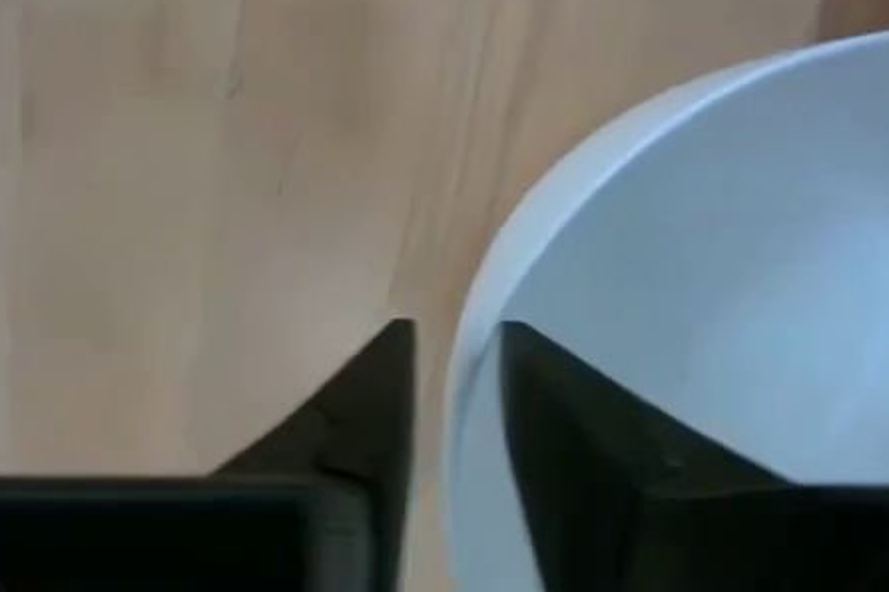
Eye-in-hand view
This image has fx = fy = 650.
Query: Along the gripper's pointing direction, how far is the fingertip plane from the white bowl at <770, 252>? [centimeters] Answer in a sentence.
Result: Projected onto the approach axis, the distance from the fingertips to the white bowl at <770, 252> comes to 3.8 cm.
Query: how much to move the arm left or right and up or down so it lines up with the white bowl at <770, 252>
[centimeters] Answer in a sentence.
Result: To face the white bowl at <770, 252> head-on, the hand should translate 7.0 cm right and 0.4 cm up.
